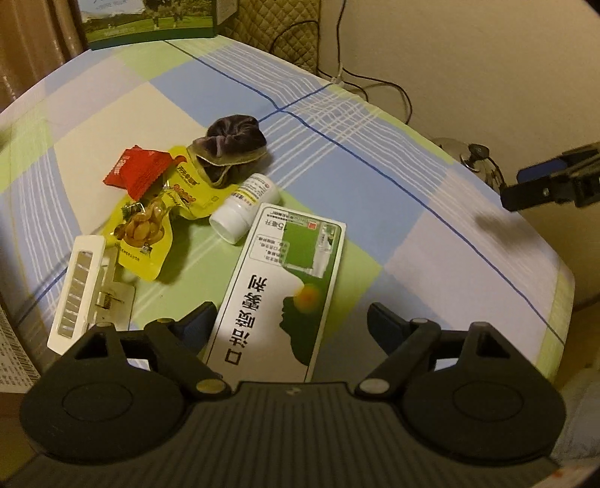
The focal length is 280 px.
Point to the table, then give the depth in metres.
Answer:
[375,195], 0.220 metres

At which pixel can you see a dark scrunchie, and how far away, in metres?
(233,145), 0.186 metres

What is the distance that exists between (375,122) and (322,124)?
6.0cm

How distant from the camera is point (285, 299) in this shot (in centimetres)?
14.2

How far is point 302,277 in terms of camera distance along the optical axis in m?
0.15

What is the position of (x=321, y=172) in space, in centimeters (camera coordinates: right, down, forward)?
(2.4, -5.4, 22.8)

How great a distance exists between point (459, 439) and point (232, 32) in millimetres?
707

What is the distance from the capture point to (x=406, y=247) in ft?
0.65

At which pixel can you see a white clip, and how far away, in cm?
[81,285], 14.2 cm

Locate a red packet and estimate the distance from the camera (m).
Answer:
(137, 175), 0.181 m

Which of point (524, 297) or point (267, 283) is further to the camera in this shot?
point (524, 297)

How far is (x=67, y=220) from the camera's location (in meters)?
0.18

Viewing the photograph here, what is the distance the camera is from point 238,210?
17.3cm

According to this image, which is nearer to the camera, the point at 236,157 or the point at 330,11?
the point at 236,157

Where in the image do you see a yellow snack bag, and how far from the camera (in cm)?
(150, 229), 16.7 cm

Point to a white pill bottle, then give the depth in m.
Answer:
(246, 208), 0.174 m

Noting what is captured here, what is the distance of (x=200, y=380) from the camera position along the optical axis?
0.06m

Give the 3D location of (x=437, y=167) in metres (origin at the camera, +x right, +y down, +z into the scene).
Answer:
(0.142, -0.069, 0.245)

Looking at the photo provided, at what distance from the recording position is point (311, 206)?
0.21 meters

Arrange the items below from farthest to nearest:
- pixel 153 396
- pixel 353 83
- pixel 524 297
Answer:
1. pixel 353 83
2. pixel 524 297
3. pixel 153 396

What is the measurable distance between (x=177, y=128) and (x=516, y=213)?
359mm

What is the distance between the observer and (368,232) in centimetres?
20.3

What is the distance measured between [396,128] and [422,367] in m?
0.26
